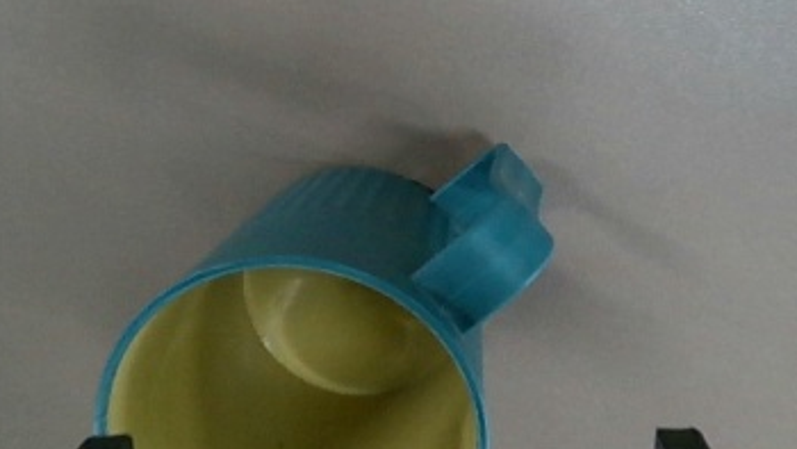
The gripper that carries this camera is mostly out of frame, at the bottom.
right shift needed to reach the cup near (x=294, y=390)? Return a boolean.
false
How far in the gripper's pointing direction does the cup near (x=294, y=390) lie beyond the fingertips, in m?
0.101
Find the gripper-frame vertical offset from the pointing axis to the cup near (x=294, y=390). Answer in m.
down by 0.032
